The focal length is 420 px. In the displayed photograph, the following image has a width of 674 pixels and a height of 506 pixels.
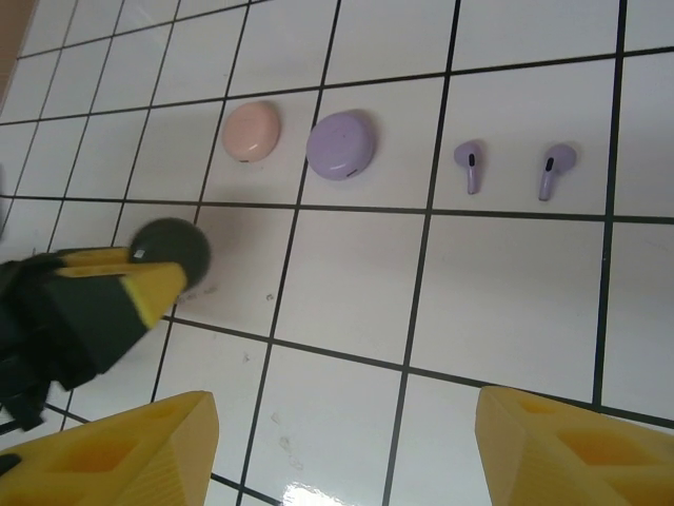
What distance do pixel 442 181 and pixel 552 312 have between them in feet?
0.337

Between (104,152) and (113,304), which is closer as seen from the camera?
(113,304)

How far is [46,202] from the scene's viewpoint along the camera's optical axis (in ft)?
1.509

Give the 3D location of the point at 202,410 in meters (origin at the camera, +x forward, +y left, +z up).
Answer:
(0.086, 0.028, -0.032)

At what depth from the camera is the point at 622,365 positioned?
207 mm

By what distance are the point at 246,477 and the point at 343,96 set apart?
0.929ft

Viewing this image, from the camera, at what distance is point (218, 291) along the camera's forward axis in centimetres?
32.7

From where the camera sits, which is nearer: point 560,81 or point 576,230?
point 576,230

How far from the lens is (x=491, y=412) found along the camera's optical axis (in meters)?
0.084

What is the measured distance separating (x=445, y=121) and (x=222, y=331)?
0.725ft

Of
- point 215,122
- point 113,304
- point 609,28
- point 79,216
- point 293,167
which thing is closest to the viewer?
point 113,304

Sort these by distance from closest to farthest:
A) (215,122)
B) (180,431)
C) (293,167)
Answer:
1. (180,431)
2. (293,167)
3. (215,122)

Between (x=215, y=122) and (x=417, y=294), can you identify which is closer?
(x=417, y=294)

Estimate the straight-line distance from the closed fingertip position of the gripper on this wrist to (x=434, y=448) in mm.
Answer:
169

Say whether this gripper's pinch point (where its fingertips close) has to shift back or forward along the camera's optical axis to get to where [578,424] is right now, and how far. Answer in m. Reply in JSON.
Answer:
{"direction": "back", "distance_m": 0.022}

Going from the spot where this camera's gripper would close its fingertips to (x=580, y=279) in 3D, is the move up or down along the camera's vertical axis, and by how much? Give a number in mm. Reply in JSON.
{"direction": "up", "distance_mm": 22}

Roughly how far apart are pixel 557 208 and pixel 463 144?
6.7 cm

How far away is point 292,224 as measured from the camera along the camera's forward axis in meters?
0.312

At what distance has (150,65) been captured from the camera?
436mm

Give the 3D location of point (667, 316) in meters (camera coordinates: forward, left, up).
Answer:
(0.204, -0.164, -0.029)

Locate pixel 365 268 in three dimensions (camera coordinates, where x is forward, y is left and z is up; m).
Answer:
(0.279, -0.020, -0.007)

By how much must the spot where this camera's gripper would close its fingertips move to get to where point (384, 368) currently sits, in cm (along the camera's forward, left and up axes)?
(16.4, -2.8, -3.4)

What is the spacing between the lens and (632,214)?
220 mm

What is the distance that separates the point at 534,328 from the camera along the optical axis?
0.227 m

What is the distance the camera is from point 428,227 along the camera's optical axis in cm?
26.6

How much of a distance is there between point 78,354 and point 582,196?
29.1cm

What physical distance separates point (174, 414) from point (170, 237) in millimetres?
189
